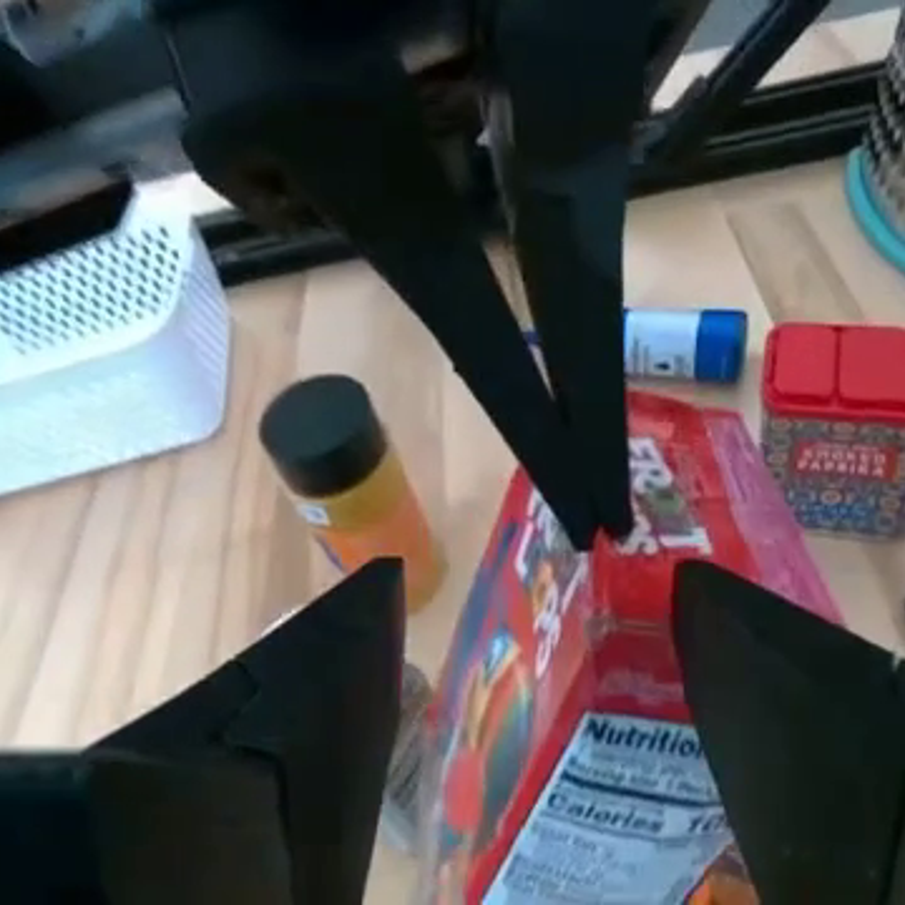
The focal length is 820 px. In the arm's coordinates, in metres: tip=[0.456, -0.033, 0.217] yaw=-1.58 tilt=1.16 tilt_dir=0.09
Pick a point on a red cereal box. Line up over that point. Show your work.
Red cereal box: pixel (576, 818)
Going straight down, the gripper lands at: (558, 656)
Offset right in the picture: about -0.001 m
Offset up in the picture: about -0.014 m
Picture right, in the arm's axes = (cos(yaw), sin(yaw)) = (cos(-1.58), sin(-1.58)) = (-0.009, -1.000)
Picture up, in the arm's axes = (-sin(yaw), cos(yaw)) = (1.000, -0.009)
Move = offset right * picture right + offset up * picture up = -0.001 * (-0.009, -1.000) + (-0.014) * (1.000, -0.009) = (-0.014, 0.001) m
New position = tip + move = (0.456, -0.033) + (-0.014, 0.001) = (0.442, -0.032) m
Length of the move = sqrt((-0.014)^2 + 0.001^2) = 0.014 m
Lined up to begin with (within 0.02 m)? 0.014 < 0.02, so yes
